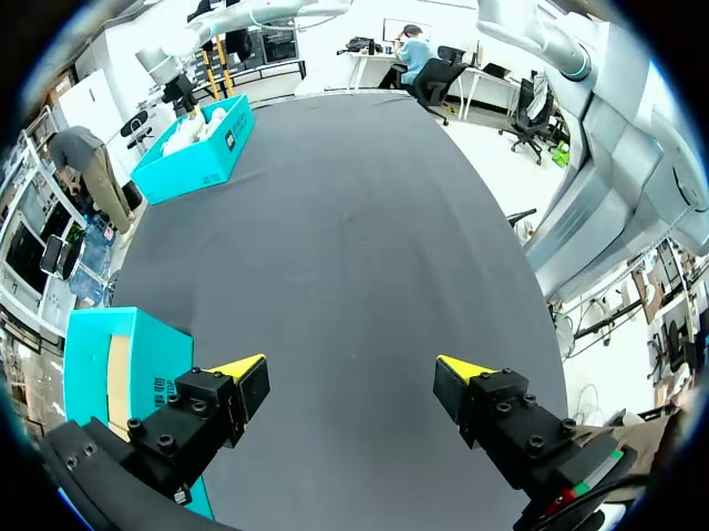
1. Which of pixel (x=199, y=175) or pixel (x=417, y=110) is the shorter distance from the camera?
pixel (x=199, y=175)
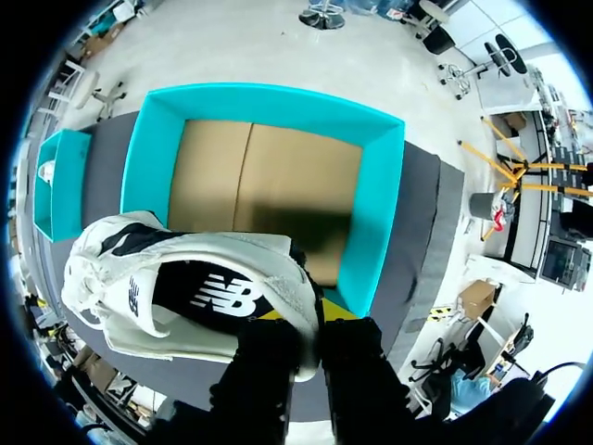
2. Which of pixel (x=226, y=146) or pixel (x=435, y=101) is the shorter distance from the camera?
pixel (x=226, y=146)
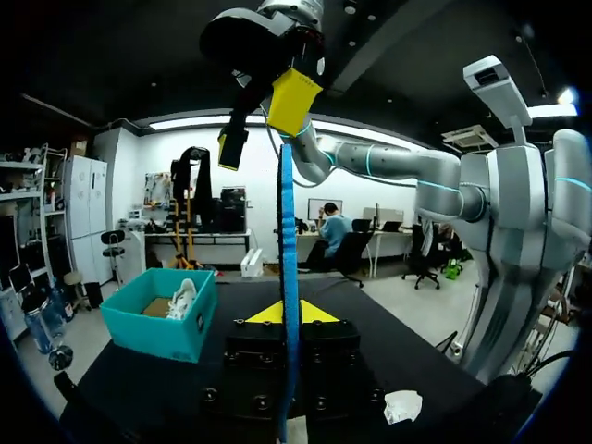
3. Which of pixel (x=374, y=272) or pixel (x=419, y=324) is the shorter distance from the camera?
pixel (x=419, y=324)
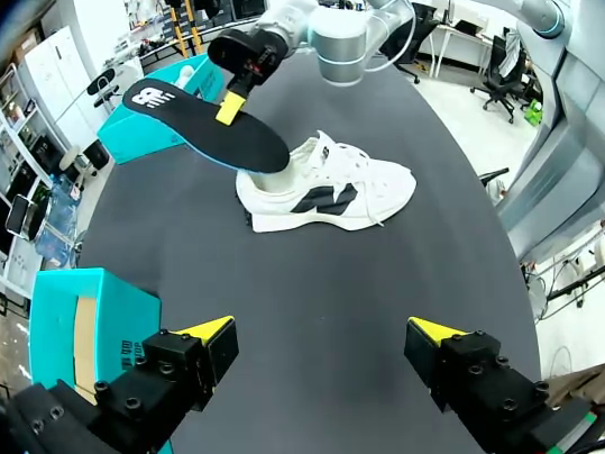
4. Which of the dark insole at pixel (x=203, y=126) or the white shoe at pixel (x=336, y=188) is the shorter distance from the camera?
the dark insole
